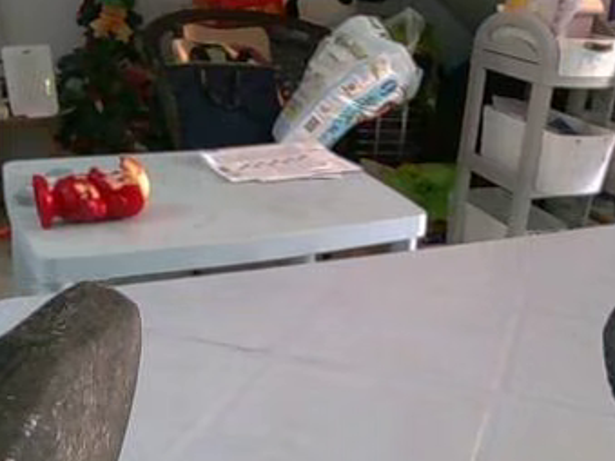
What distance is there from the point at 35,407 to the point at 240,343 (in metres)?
0.312

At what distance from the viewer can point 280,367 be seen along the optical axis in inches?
14.15

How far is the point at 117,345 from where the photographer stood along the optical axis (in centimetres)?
8.9

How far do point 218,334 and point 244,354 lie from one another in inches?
0.96

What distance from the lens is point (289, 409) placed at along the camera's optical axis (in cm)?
32.7

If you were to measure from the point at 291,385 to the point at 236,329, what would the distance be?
0.194 ft

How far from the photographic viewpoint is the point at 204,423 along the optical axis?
0.312 metres

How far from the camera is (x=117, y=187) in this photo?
125.2 centimetres

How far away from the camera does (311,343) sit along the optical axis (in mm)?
383

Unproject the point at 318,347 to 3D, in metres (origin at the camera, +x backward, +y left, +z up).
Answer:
(-0.382, -0.006, -0.061)

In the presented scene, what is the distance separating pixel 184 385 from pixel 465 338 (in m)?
0.157

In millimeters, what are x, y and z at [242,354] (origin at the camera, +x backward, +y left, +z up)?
(-367, 33, -62)

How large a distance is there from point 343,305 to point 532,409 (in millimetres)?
129

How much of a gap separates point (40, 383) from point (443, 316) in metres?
0.370

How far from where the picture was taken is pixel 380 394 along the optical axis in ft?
1.127

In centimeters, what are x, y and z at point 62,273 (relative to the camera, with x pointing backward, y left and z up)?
(-114.8, 38.2, -6.6)

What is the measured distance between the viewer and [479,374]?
365 millimetres

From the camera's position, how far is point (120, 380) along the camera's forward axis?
9.1cm
